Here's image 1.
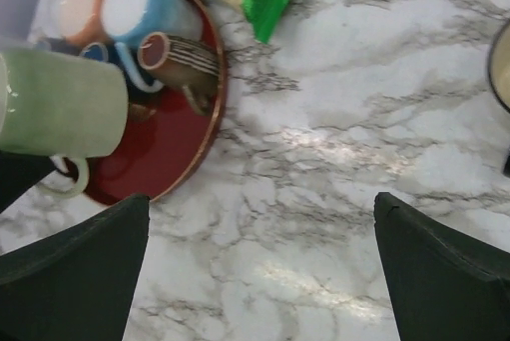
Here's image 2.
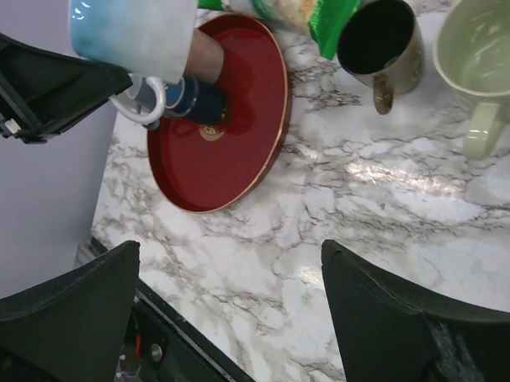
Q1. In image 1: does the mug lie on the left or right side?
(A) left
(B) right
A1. A

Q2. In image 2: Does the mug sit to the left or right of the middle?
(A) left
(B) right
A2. B

